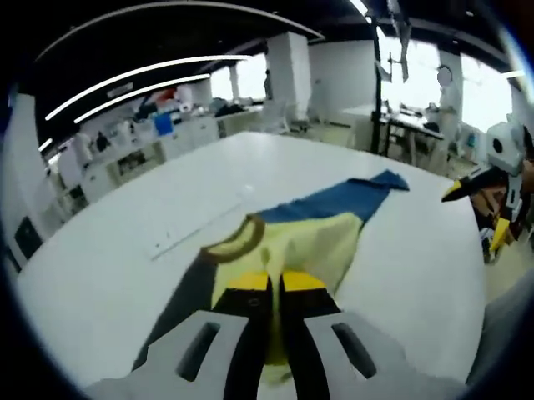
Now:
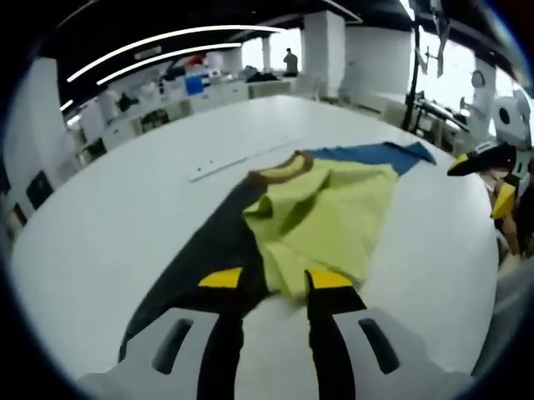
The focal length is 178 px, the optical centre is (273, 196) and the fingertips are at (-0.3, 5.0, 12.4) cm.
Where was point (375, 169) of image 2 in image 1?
[335, 222]
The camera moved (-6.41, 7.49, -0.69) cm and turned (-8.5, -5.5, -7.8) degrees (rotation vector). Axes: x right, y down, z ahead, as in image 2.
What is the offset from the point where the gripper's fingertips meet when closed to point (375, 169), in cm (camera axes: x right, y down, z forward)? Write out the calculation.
Same point in image 1: (335, 222)
Lens distortion: too large to triangulate
Depth ≈ 27.2 cm
Right of the camera ≈ 18.0 cm
Down from the camera ≈ -4.6 cm
Offset = (right, down, depth) − fingertips = (18.0, -4.6, 27.2) − (-0.3, 5.0, 12.4) = (18.3, -9.6, 14.8) cm
Would the fingertips close on that exact spot? no
